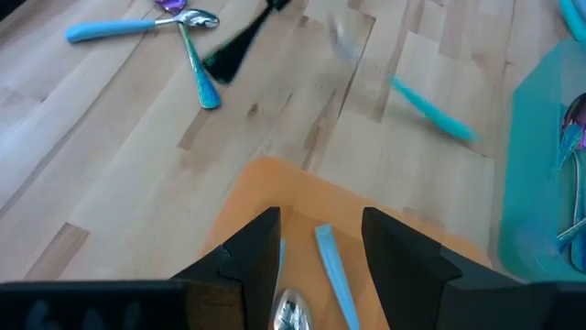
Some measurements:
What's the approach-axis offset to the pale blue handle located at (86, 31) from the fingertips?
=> I'd say 236 millimetres.
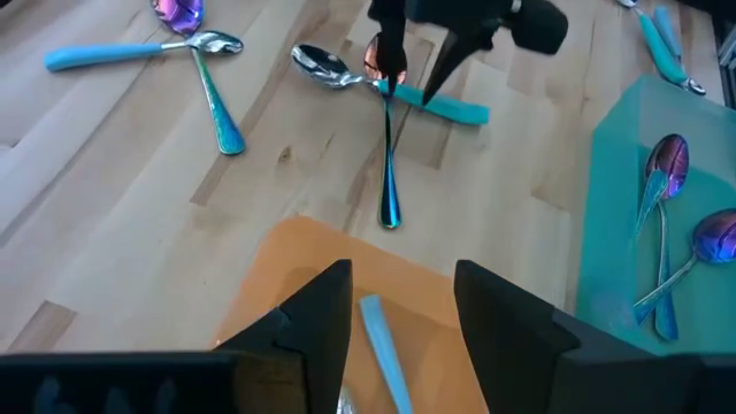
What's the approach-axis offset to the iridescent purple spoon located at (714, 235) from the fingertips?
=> I'd say 214 millimetres.
